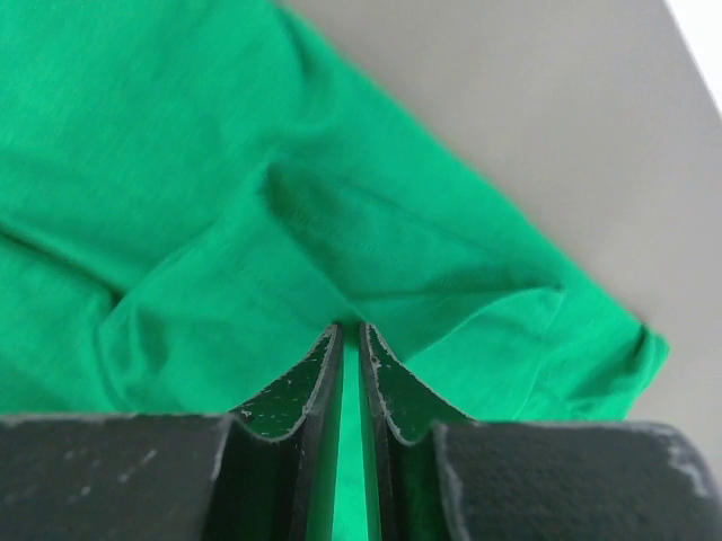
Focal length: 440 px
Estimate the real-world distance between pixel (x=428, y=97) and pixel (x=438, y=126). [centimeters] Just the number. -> 1
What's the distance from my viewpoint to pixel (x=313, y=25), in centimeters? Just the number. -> 15
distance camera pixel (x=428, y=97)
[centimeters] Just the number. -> 17
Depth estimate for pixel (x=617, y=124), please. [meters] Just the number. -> 0.20
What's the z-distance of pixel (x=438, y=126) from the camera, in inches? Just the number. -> 7
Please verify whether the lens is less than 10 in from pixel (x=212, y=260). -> Yes
